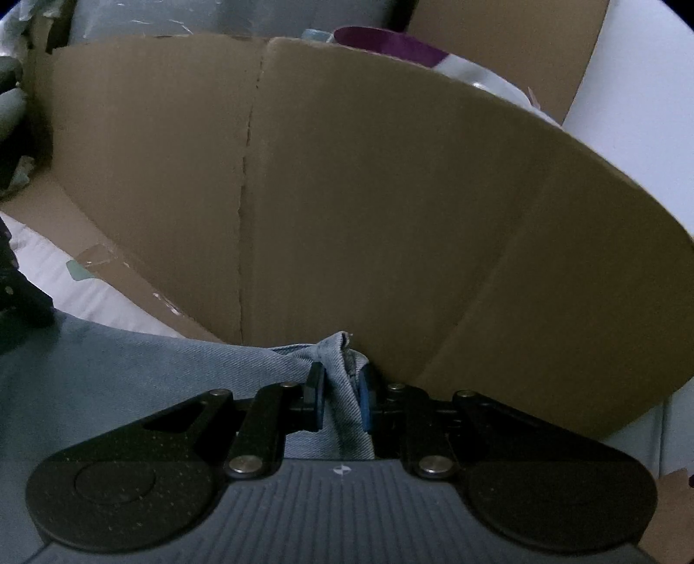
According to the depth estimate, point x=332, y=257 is 139 millimeters from the camera.
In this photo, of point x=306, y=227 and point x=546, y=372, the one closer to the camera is point x=546, y=372.
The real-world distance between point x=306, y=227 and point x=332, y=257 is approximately 18 millimeters.
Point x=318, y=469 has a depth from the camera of 57 millimeters.
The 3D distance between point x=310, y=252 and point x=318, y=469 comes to 104 millimeters.
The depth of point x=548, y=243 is 90 millimeters.
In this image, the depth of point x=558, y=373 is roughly 110 millimeters.
